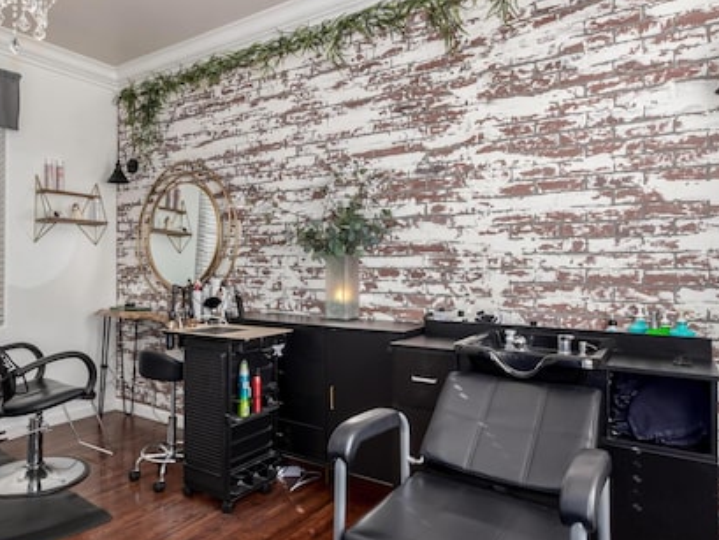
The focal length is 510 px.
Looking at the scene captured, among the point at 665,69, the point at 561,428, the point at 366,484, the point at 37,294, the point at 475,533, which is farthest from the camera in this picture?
the point at 37,294

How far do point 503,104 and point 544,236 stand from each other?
0.76 metres

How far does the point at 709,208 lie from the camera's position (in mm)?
2544

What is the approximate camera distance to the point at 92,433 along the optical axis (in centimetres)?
387

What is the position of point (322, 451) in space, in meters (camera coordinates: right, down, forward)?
(-0.24, 1.09, 3.13)

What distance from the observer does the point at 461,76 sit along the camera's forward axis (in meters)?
3.07

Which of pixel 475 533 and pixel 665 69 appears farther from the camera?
pixel 665 69

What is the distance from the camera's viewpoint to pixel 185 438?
2.87 meters

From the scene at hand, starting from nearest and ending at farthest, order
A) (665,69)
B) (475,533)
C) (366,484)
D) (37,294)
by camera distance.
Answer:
(475,533)
(665,69)
(366,484)
(37,294)

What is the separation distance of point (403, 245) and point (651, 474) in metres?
1.67

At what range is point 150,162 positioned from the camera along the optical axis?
4.37 metres

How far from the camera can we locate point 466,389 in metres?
2.16

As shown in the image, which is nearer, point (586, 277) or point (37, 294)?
point (586, 277)

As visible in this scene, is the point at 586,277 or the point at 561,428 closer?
the point at 561,428

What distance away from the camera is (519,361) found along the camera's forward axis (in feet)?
7.13

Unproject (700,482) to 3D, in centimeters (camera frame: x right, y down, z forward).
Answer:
(118, 75, 204)

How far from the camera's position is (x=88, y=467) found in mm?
3175

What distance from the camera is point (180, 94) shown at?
13.7 ft

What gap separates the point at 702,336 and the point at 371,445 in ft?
5.32

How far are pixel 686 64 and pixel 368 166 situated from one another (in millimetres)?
1639

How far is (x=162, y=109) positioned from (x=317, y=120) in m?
1.68

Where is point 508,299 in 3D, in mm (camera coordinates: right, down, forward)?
(783, 158, 2948)

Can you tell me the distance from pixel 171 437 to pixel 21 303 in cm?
177
